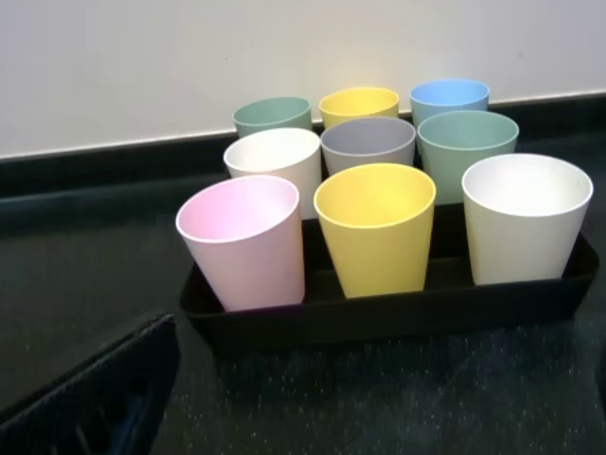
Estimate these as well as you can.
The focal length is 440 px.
Q: How wide is the pink cup seen at (244, 242) where the fingers would close on it (millimeters)? No need to be exact. Reply in plain English.
A: Something like 68 millimetres.
Q: Next, the distance between the green cup seen at (468, 150) and the black tray seen at (388, 317). [millimeters] No need to be exact. Reply in plain English.
A: About 127 millimetres.
Q: Find the depth of the black tray seen at (388, 317). [millimeters] No need to be exact. Reply in plain English.
A: Depth: 271 millimetres.
Q: Determine the distance from the pink cup seen at (244, 242) to the off-white cup seen at (527, 220). [millimeters] No need to be exact. Reply in plain English.
A: Just about 156 millimetres.
